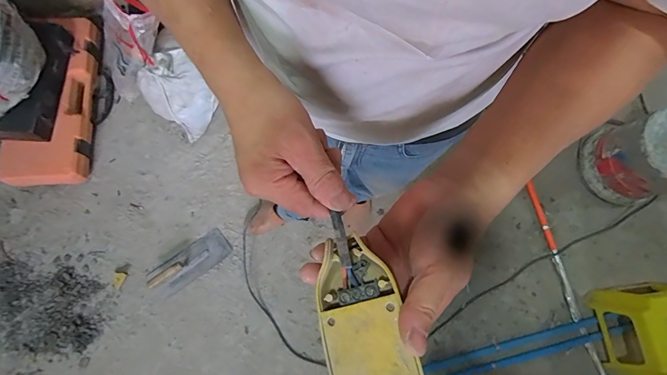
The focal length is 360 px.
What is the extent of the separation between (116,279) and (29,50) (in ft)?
2.413

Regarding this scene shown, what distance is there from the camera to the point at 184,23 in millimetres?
264

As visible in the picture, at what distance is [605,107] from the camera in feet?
0.856

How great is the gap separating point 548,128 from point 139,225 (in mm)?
1281

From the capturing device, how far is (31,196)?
1234mm

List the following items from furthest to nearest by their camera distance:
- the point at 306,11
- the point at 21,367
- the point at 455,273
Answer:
the point at 21,367, the point at 306,11, the point at 455,273

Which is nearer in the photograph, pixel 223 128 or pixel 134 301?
pixel 134 301

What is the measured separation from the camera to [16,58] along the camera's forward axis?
3.220ft

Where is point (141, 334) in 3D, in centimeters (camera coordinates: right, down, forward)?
(-61.3, 47.0, 114.1)

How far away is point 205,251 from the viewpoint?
120.8 cm

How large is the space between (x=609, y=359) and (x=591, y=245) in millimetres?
362

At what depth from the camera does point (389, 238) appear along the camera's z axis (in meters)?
0.295

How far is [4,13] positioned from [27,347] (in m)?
0.979

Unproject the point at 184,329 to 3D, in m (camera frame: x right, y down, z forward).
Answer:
(-0.481, 0.460, 1.153)

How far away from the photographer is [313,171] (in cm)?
24.9

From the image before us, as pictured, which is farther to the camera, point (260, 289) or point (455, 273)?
point (260, 289)

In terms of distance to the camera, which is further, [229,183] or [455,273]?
[229,183]

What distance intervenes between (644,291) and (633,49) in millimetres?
1218

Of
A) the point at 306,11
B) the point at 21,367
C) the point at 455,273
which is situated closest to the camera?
the point at 455,273

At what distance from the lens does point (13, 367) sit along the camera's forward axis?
108.7 cm

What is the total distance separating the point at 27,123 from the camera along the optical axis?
3.548ft

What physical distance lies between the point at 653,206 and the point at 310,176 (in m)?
1.548

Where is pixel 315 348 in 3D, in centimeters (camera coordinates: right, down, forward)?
(-5.7, 52.1, 115.4)
